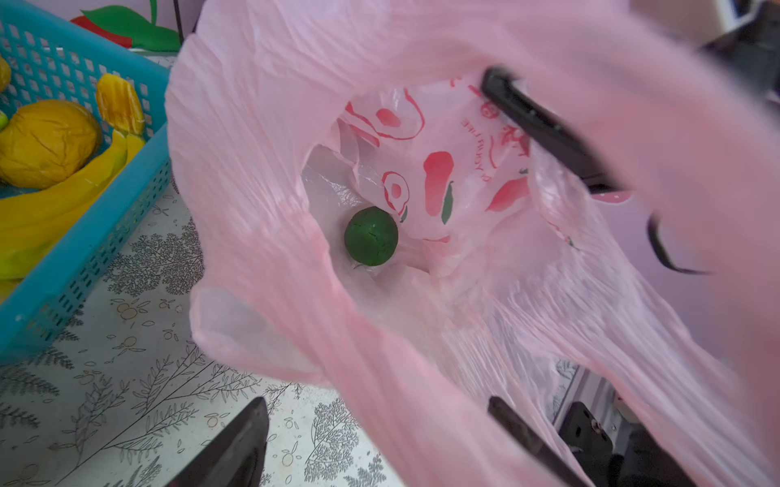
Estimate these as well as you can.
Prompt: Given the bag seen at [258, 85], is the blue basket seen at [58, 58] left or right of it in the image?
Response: left

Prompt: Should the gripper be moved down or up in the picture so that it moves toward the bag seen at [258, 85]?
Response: up

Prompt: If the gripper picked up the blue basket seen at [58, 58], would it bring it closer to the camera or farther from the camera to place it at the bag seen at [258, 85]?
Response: closer

